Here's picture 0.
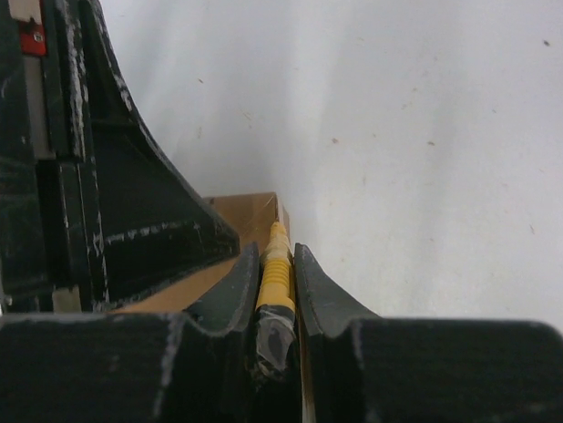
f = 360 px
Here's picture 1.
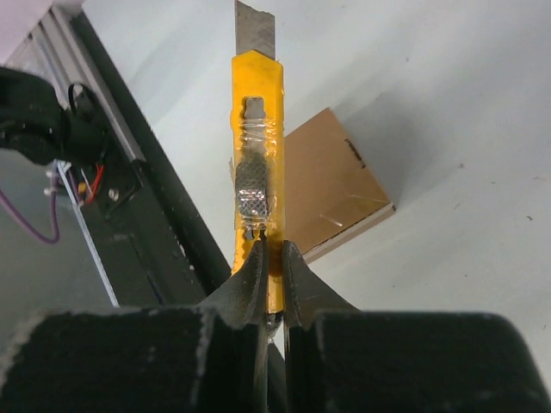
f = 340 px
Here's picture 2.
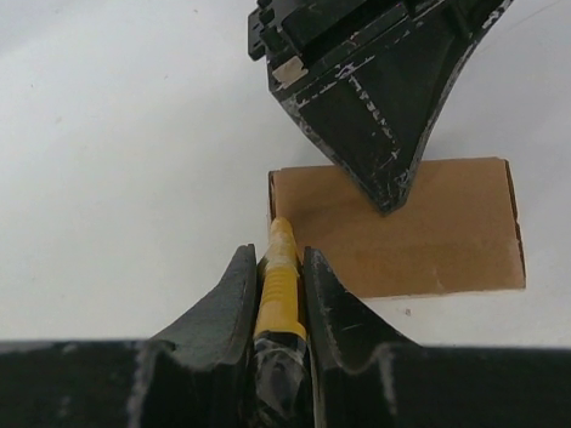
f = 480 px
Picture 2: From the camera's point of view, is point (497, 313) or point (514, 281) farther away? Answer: Point (497, 313).
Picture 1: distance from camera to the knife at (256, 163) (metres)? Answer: 0.137 metres.
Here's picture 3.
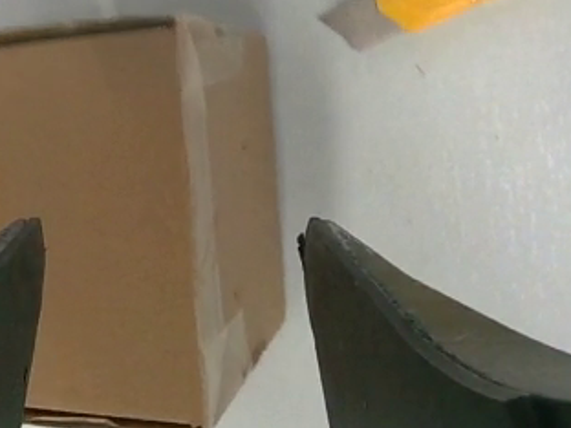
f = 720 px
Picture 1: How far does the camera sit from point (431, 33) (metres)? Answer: 0.326 metres.
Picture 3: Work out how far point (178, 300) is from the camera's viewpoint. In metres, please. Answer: 0.189 metres.
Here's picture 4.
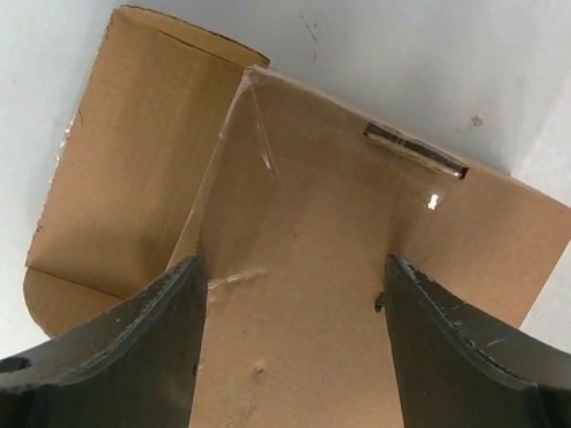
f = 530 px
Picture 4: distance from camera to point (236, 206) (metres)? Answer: 0.149 metres.
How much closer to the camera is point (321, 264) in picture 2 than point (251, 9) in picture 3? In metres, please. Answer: 0.148 metres.
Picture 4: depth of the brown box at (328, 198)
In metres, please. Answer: 0.146 metres.
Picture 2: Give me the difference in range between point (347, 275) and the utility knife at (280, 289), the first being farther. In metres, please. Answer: 0.098 metres.
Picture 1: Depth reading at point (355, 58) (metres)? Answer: 0.353 metres.
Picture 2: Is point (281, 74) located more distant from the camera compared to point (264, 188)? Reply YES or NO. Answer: NO.
